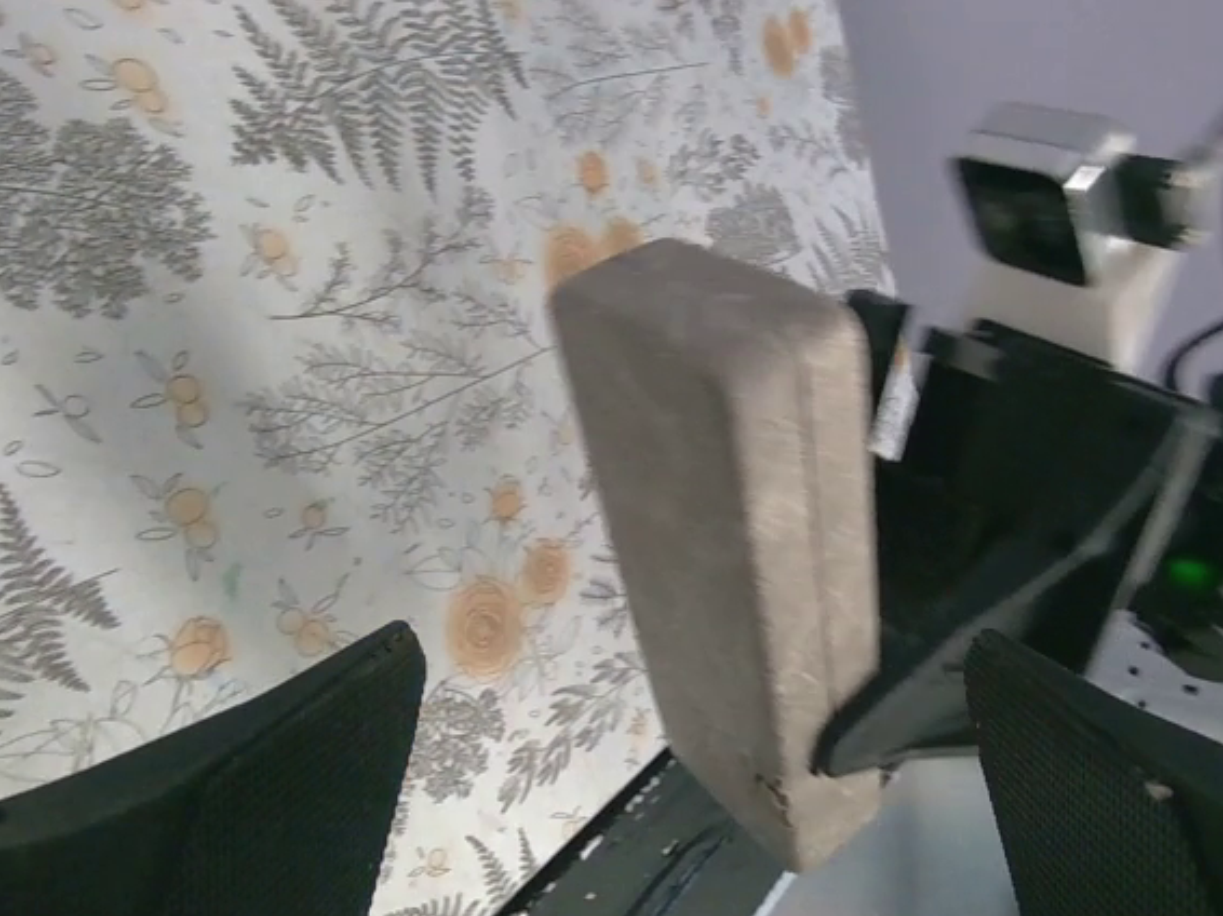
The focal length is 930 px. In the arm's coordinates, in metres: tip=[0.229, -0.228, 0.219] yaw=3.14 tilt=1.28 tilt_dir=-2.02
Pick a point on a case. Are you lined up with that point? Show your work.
Case: at (720, 534)
Spot straight below the gripper: (100, 653)
Error right in the image ≈ 0.030 m
Error up in the image ≈ 0.022 m
Image right, in the arm's axes = (cos(yaw), sin(yaw)) = (cos(3.14), sin(3.14)) = (-1.000, 0.002)
Image up, in the arm's axes = (-sin(yaw), cos(yaw)) = (-0.002, -1.000)
Move = error right * image right + error up * image up = 0.030 * (-1.000, 0.002) + 0.022 * (-0.002, -1.000) = (-0.030, -0.022) m
Goal = tip + move = (0.229, -0.228) + (-0.030, -0.022) = (0.199, -0.250) m
Distance to move = sqrt((-0.030)^2 + (-0.022)^2) = 0.037 m
Lined up (within 0.02 m)? 0.037 >= 0.02, so no
